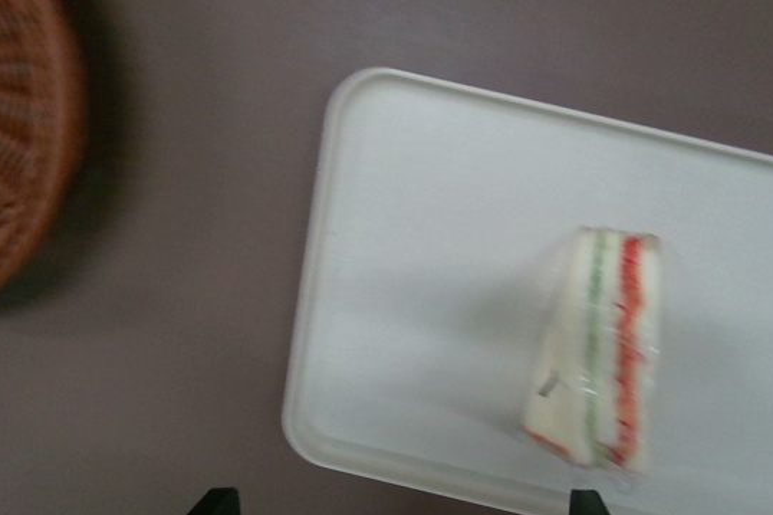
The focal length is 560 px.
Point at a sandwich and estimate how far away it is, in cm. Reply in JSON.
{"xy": [601, 347], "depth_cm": 35.8}
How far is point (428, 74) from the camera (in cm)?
32.6
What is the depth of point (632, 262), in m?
0.342
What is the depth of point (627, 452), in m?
0.367
